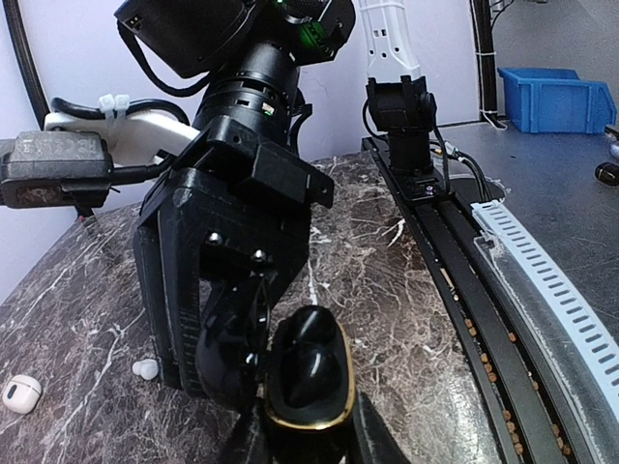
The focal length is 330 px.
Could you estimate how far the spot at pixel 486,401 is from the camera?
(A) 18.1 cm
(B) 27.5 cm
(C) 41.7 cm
A

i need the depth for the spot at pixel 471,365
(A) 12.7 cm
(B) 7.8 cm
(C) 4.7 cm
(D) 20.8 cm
D

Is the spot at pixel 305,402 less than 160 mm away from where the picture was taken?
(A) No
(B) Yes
B

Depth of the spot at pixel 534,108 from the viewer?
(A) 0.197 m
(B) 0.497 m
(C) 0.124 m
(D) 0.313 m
B

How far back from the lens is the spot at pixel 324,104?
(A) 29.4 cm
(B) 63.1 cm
B

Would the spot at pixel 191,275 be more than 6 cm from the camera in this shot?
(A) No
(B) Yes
B

